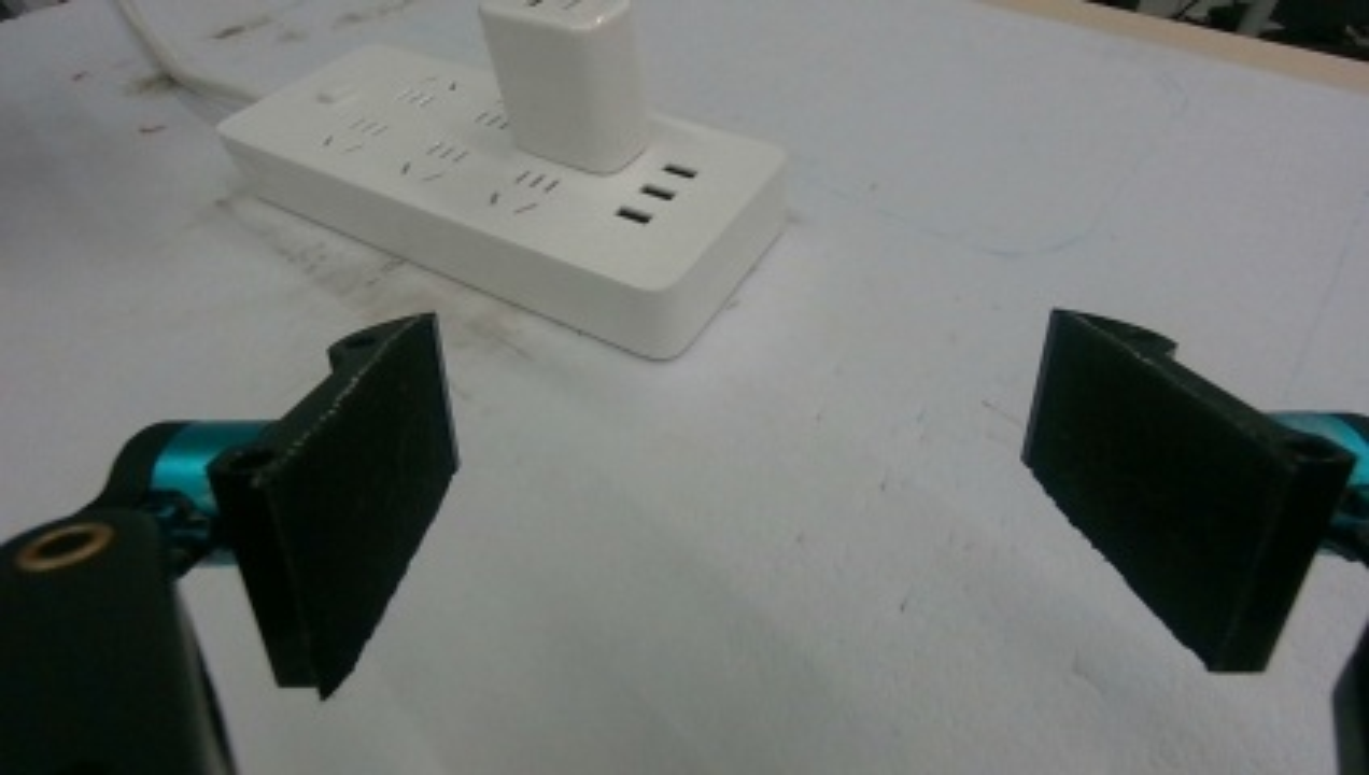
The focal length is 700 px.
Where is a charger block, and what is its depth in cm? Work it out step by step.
Location: (566, 75)
Endpoints: (502, 91), (640, 78)
Apparent size = √((640 − 502)² + (91 − 78)²) = 139 px
Physical size ≈ 4.7 cm
Depth = focal length × physical size ÷ apparent size = 700 × 4.7 ÷ 139 = 23.7 cm
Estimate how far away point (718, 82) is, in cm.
34.4
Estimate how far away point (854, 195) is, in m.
0.28
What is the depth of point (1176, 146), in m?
0.29
